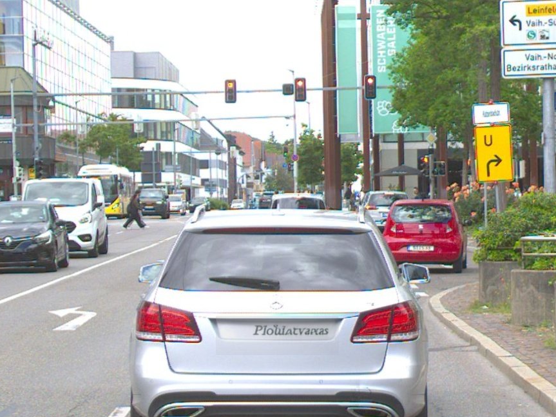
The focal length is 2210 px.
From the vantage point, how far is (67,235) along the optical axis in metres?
43.9

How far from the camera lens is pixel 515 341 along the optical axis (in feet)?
72.6

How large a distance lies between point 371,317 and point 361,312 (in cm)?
7

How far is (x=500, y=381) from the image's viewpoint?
18.6 metres

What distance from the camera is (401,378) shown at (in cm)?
1254

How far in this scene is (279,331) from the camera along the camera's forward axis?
1249 cm

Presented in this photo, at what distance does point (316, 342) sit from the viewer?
12483 mm

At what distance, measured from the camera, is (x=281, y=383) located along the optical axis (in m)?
12.4

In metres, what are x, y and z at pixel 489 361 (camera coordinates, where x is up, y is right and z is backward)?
(-1.41, 1.97, -20.50)

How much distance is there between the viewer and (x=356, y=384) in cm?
1248

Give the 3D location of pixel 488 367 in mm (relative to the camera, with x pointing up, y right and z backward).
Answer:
(-1444, 1926, -20143)

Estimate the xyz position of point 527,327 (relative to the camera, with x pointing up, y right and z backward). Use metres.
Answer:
(-1.32, 2.81, -24.70)

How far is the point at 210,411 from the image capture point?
40.7 feet
